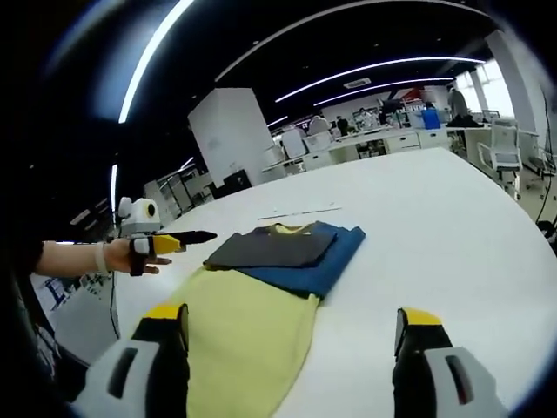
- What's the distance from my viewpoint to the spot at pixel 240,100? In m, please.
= 2.71
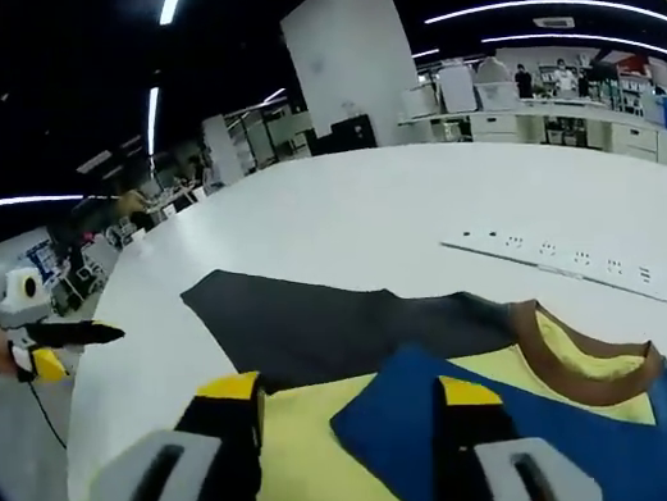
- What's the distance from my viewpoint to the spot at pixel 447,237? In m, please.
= 0.31
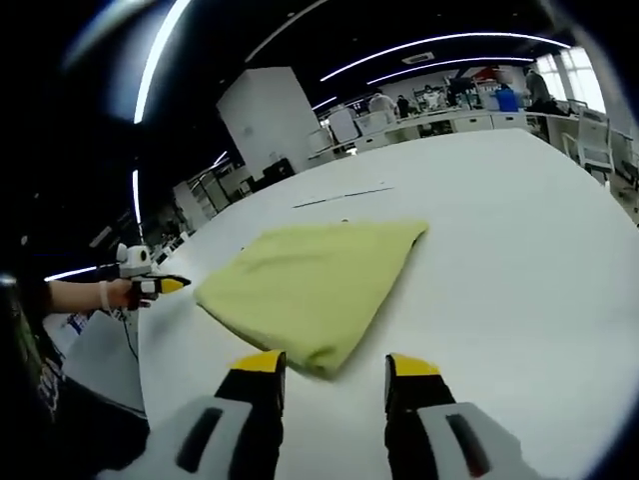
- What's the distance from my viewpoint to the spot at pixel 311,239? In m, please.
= 0.32
